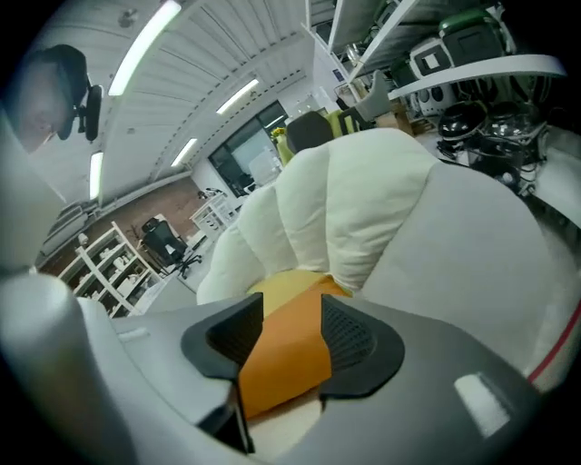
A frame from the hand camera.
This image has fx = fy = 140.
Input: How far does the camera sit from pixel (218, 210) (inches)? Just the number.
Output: 105.9
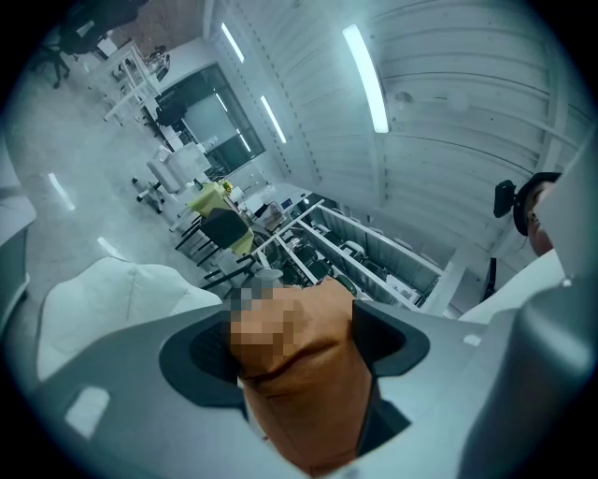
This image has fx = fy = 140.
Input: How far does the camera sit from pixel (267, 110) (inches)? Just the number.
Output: 97.0
